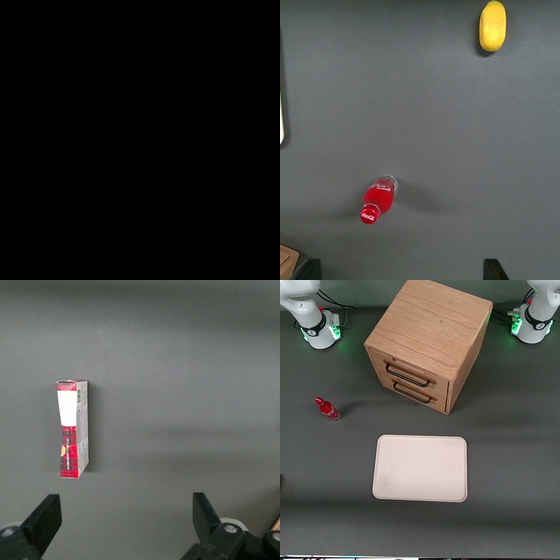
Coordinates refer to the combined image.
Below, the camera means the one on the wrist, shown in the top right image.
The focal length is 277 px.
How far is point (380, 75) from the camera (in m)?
0.566
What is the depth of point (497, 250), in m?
0.637
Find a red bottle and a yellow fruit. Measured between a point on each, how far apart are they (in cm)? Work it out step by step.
Red bottle: pixel (378, 202), depth ≈ 45.9 cm
Yellow fruit: pixel (492, 26), depth ≈ 50.0 cm
Gap in the image plane ≈ 37.5 cm
Depth gap = 50.0 - 45.9 = 4.1 cm
Straight-line distance = √(gap in the image plane² + depth gap²) = √(37.5² + 4.1²) = 37.7 cm
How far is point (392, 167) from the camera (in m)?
0.602
